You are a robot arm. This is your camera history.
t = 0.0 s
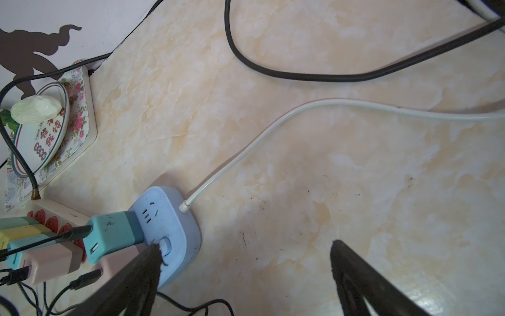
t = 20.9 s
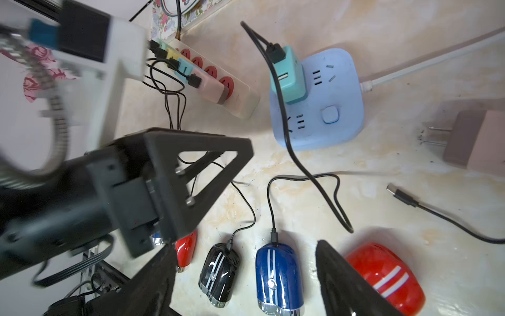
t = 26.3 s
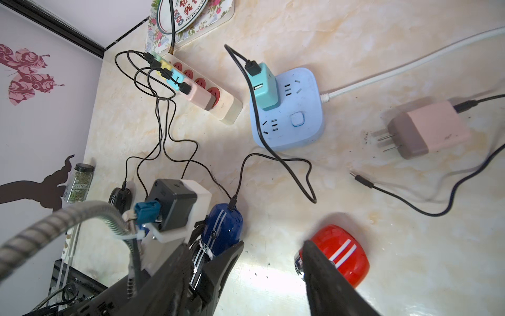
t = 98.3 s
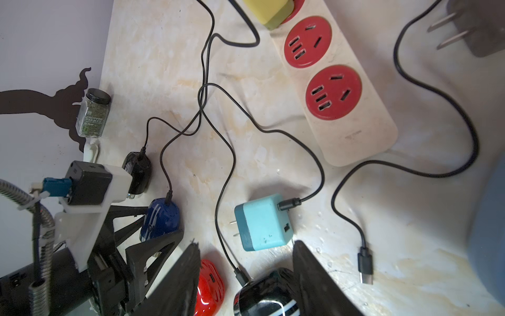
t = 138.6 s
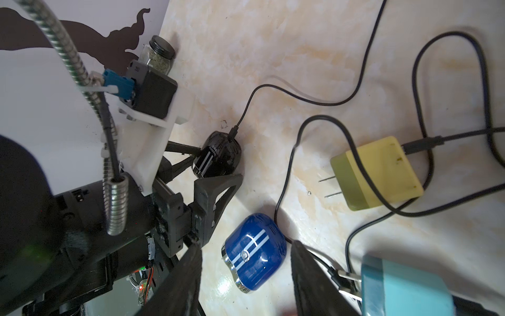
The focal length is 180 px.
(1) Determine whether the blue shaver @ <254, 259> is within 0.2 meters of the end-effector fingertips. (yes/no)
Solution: Yes
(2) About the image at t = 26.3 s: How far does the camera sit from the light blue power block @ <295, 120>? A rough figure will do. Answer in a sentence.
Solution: The photo places the light blue power block @ <295, 120> at a depth of 0.23 meters.
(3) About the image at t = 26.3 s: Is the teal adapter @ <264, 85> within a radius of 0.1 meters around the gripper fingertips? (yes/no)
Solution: No
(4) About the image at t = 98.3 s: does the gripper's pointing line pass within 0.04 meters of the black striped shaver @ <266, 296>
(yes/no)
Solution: No
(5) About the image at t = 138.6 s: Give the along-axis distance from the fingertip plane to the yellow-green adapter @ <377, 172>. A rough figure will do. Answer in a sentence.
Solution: Along the gripper's pointing direction, the yellow-green adapter @ <377, 172> lies ahead of the fingertips by 0.04 meters.
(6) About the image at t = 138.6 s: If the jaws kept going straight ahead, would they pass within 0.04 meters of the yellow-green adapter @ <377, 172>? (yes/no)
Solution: No
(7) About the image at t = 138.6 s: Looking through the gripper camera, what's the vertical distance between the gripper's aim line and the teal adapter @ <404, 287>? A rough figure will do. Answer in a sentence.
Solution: In the gripper's frame, the teal adapter @ <404, 287> sits relative to its pointing line, up or down, at 0.04 meters down.
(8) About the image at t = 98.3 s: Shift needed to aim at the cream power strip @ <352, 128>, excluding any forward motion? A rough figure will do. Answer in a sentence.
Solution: Lining up the fingers on the cream power strip @ <352, 128> means moving them 0.07 meters right and 0.05 meters up.
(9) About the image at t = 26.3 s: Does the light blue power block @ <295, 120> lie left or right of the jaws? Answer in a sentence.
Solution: To bring the tool in line with the light blue power block @ <295, 120>, nudge it right.
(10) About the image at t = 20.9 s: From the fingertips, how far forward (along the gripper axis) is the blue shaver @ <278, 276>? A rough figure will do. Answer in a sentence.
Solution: The fingertips would draw even with the blue shaver @ <278, 276> after a forward move of 0.06 meters.
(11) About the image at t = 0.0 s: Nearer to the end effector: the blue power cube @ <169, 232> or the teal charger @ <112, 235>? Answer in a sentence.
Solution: Between the teal charger @ <112, 235> and the blue power cube @ <169, 232>, the end effector is closest to the blue power cube.
